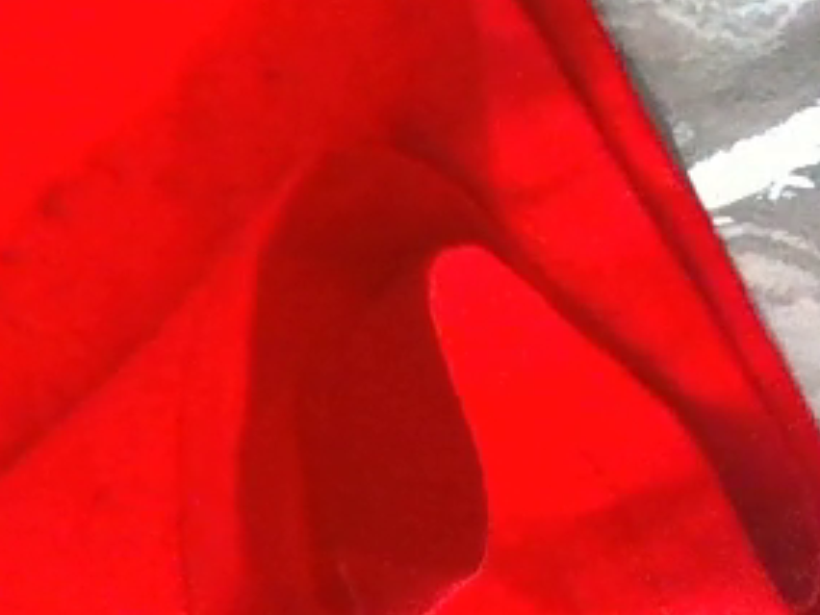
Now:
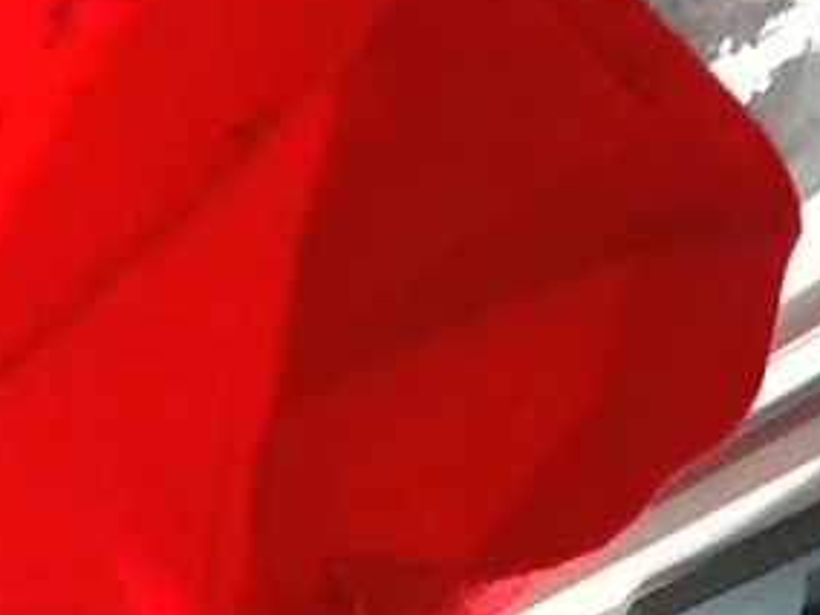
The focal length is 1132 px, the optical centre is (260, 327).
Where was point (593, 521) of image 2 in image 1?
out of view
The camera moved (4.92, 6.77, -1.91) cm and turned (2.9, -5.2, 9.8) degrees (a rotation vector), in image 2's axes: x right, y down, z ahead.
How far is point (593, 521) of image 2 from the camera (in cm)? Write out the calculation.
Same point in image 1: out of view, so can't triangulate
Estimated depth: about 19.8 cm
